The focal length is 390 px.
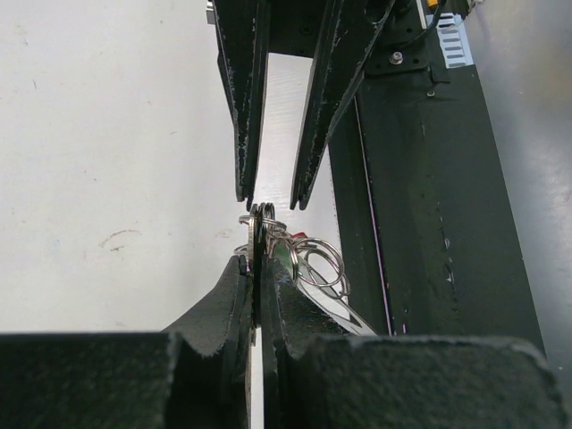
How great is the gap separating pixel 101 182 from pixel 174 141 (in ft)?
0.30

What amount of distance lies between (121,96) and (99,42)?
3.38 inches

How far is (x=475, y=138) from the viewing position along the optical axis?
0.40 m

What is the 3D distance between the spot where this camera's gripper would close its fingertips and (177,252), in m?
0.26

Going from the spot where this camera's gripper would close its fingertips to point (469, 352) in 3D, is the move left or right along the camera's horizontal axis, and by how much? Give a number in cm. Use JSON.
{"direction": "right", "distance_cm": 2.5}

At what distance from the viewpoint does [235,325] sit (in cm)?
8.0

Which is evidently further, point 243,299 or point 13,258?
point 13,258

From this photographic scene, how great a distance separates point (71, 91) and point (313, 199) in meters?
0.32

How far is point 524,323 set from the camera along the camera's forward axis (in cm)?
35.2

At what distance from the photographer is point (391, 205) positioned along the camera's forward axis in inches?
15.28

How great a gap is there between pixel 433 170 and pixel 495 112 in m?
0.09

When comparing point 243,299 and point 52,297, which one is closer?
point 243,299

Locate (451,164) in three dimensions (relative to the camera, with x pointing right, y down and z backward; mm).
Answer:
(164, -50, -393)

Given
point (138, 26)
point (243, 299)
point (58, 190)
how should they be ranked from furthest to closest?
point (138, 26)
point (58, 190)
point (243, 299)

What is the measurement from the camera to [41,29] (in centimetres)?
47.6

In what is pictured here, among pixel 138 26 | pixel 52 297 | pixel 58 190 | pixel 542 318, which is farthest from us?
pixel 138 26

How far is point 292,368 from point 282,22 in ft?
0.51

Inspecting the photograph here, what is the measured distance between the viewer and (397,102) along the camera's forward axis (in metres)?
0.41

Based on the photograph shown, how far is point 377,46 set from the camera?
1.389ft

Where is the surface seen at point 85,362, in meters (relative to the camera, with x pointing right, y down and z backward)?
(-0.017, 0.012, -0.031)

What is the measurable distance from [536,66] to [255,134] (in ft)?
1.32

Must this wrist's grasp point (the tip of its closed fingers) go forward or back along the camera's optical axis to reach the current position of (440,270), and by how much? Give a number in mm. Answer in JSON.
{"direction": "forward", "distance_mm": 220}

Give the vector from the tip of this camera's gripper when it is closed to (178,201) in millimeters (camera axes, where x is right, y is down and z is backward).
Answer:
(-105, -34, -256)

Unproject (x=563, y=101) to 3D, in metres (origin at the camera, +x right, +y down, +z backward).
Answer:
(0.281, -0.114, -0.405)

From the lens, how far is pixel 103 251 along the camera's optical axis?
39.6cm

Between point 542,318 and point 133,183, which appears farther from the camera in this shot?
point 133,183

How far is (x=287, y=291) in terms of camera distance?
0.10 meters
